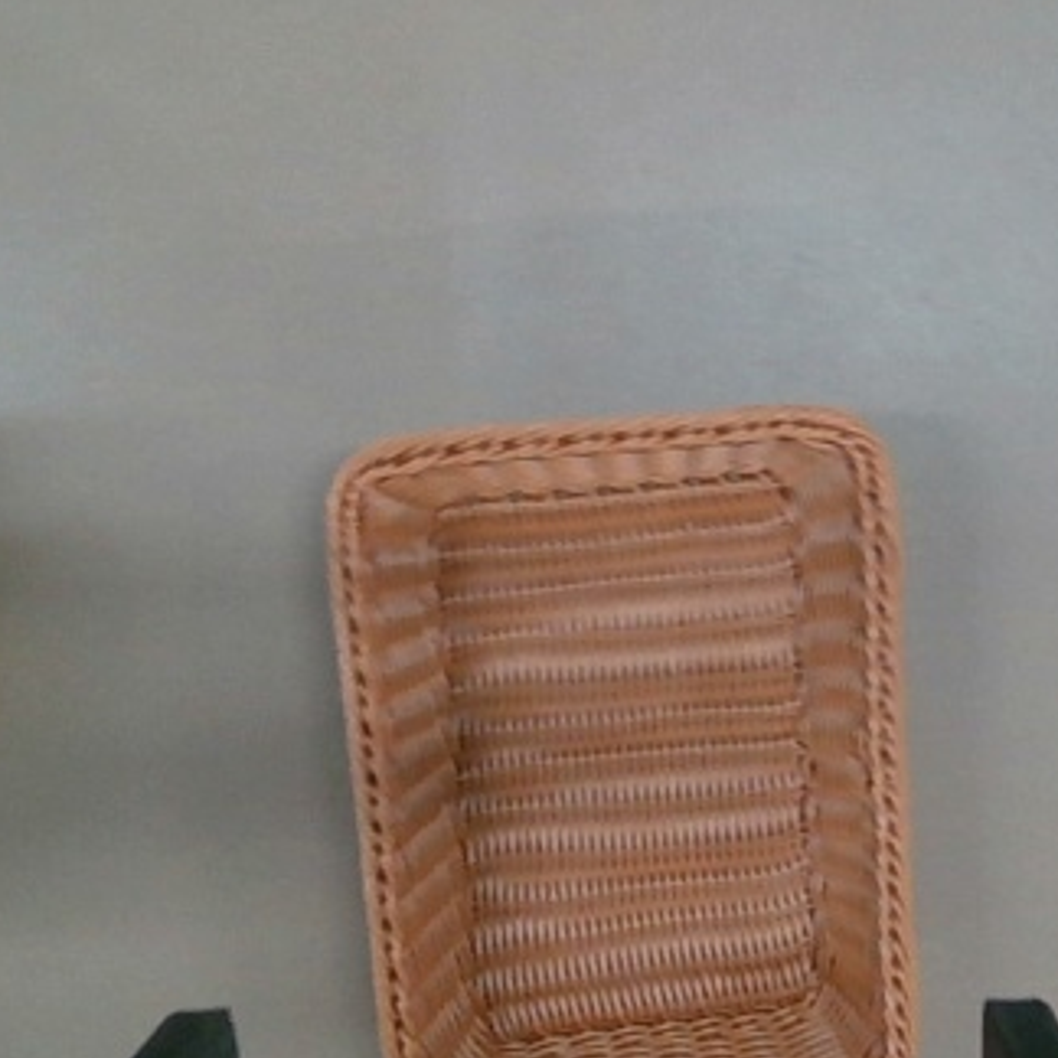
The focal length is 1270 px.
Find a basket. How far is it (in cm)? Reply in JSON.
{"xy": [618, 628], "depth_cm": 59.8}
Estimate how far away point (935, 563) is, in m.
0.60
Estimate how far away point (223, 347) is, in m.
0.58
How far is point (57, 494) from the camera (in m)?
0.59
